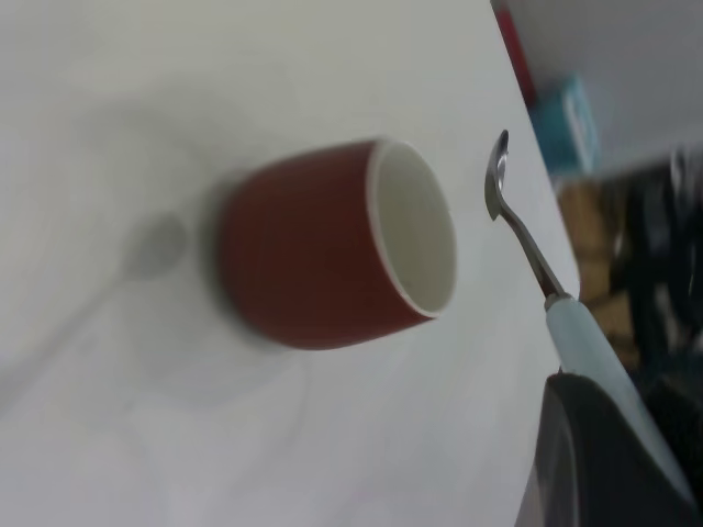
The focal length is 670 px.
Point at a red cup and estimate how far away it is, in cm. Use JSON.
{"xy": [337, 244], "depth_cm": 26.4}
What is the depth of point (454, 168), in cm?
55.5
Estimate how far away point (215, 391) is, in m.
0.294
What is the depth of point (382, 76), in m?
0.475
